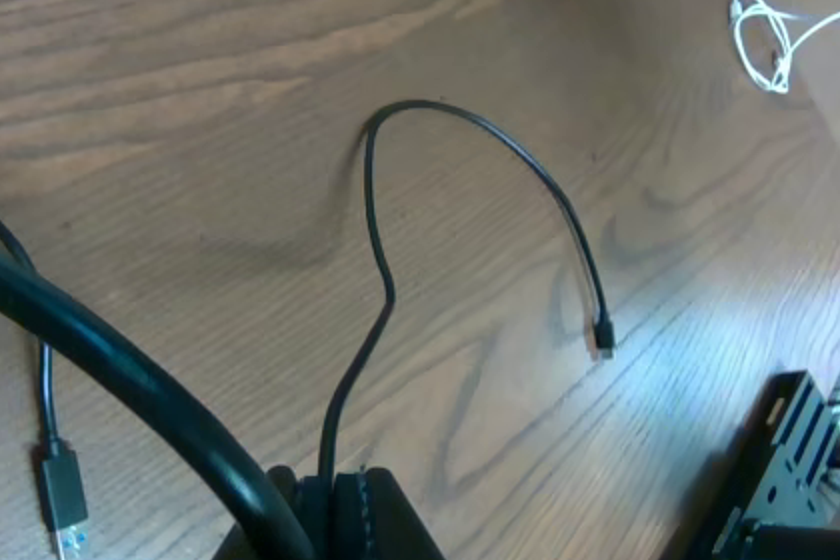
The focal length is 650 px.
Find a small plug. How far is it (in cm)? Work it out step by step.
Pixel: (63, 505)
Edges: (51, 443), (73, 559)
Size in pixels = √((73 − 51)² + (559 − 443)²) = 118 px
Real size ≈ 4.5 cm
Distance from the camera = focal length × real size / size in pixels = 650 × 4.5 / 118 = 24.8 cm
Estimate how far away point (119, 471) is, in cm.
26.4
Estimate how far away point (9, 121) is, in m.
0.28
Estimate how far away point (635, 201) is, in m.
0.51
